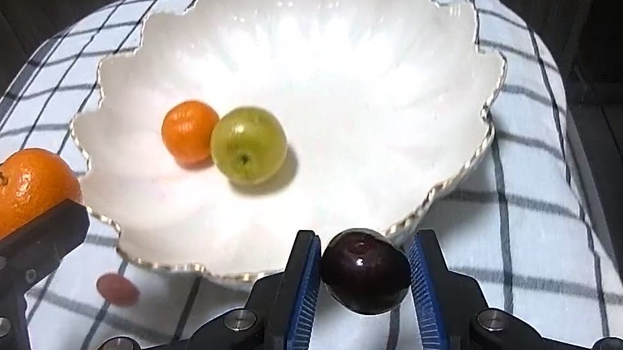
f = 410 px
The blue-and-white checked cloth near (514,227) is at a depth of 229 mm.
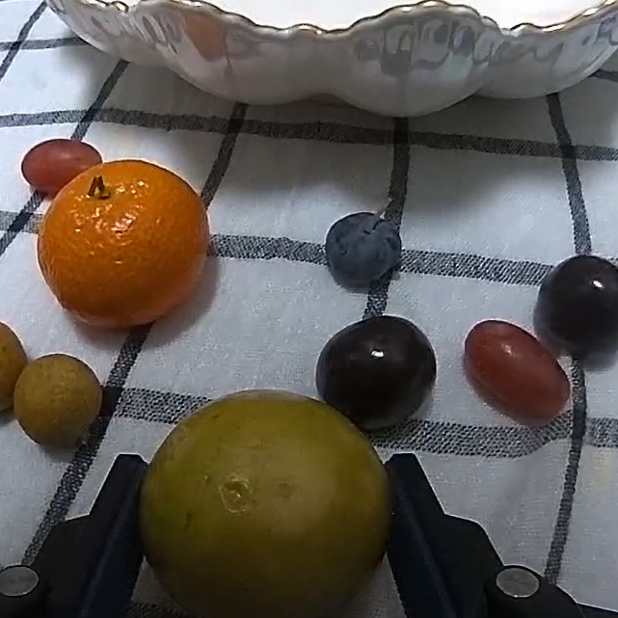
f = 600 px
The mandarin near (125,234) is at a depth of 140 mm.
